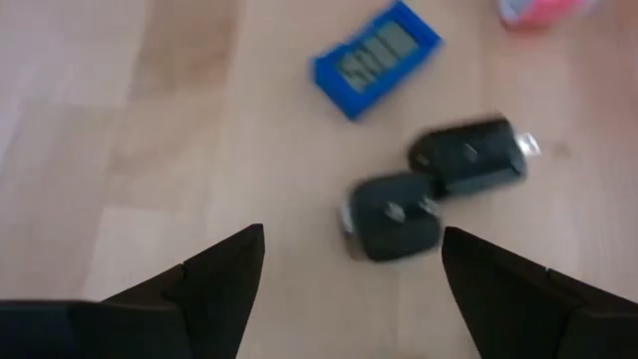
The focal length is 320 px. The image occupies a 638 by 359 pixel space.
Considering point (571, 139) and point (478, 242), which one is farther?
point (571, 139)

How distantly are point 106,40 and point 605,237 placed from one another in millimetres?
282

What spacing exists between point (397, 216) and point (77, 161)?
149mm

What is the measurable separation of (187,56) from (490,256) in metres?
0.167

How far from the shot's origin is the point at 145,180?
5.99 inches

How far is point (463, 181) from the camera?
13.8 cm

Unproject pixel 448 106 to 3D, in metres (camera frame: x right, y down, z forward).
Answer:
(0.070, -0.042, 0.178)

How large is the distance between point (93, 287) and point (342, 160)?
12.7 centimetres

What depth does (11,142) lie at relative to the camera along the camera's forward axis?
0.150 m

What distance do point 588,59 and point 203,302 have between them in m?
0.248

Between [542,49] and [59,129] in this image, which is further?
[542,49]

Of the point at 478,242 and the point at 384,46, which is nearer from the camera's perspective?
the point at 478,242

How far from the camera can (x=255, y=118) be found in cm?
16.5

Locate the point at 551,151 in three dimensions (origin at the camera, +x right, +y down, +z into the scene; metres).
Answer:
(0.128, -0.018, 0.178)

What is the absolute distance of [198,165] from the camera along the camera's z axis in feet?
0.513

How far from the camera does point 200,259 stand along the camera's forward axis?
0.077m

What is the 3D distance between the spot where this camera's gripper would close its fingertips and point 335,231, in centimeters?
4.6

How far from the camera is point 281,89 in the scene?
0.170 metres

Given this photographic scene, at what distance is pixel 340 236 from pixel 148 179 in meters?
0.096

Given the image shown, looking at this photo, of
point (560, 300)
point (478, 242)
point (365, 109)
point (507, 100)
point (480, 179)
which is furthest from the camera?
point (507, 100)

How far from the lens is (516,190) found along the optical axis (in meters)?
0.170

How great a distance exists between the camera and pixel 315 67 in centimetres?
16.0

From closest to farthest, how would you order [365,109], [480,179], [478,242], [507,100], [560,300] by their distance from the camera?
[560,300]
[478,242]
[480,179]
[365,109]
[507,100]

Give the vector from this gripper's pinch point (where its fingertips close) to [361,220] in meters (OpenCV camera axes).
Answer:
(0.005, -0.004, 0.018)

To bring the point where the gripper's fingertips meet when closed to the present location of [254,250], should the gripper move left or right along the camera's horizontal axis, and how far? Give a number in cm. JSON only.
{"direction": "left", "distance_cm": 3.0}

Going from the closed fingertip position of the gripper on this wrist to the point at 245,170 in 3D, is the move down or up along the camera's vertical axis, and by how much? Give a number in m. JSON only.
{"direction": "up", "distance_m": 0.025}

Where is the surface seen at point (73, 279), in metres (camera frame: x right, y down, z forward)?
(-0.109, 0.042, 0.139)
